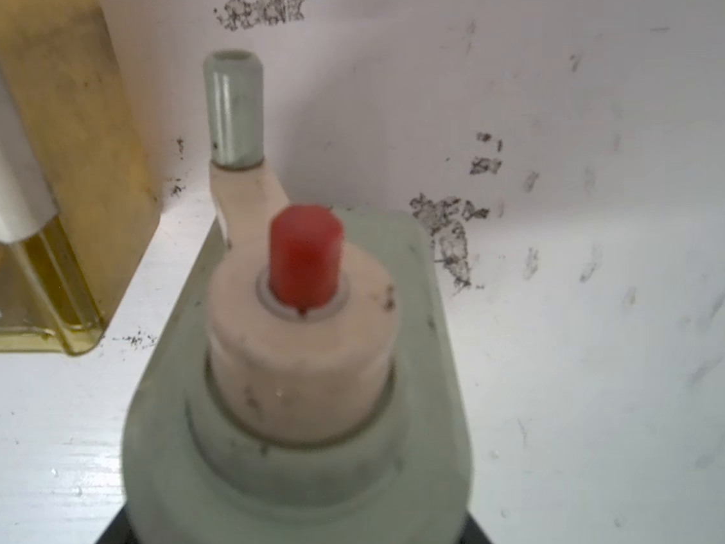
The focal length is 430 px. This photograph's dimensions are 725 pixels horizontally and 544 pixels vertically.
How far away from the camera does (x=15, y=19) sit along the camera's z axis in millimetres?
69

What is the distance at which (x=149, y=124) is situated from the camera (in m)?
0.132

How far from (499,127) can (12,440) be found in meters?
0.209

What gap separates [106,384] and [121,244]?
0.232ft

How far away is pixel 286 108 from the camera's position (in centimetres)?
13.5

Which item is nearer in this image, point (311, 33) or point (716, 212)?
point (311, 33)

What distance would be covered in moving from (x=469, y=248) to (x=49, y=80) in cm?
12.5

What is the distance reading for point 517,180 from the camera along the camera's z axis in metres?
0.147

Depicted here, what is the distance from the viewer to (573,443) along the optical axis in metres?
0.170

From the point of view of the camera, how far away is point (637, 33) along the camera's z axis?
0.140 m

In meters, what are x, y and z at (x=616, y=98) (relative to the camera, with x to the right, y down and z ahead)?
(0.075, -0.049, 0.143)

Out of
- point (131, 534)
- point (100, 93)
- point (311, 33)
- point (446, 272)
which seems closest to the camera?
point (131, 534)

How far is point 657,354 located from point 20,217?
18.9cm

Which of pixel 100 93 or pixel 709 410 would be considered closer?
pixel 100 93

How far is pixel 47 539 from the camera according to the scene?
0.539 feet

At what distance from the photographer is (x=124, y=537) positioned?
7.0 cm

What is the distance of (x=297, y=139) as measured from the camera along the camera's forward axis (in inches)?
5.42

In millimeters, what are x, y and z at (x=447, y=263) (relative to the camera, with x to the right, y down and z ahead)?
(27, -3, 151)

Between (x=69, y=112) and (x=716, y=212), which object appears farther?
(x=716, y=212)

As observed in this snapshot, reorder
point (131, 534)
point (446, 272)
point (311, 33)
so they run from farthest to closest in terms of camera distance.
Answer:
point (446, 272), point (311, 33), point (131, 534)

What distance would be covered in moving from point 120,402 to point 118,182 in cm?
8.7

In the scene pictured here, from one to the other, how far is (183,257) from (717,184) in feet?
0.562

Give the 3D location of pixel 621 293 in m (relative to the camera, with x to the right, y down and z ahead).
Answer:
(0.082, 0.006, 0.158)
